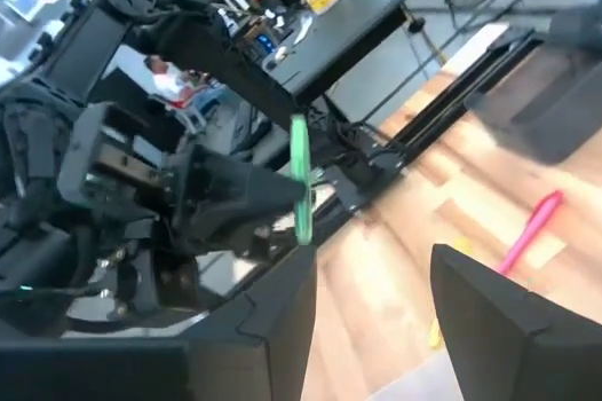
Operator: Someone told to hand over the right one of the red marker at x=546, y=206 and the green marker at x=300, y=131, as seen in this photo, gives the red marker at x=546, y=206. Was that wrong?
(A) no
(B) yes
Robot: (A) no
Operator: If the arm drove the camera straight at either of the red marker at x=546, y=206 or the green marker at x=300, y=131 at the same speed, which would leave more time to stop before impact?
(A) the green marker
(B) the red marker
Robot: (B) the red marker
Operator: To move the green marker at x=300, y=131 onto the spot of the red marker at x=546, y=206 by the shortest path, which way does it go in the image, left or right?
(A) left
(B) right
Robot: (B) right
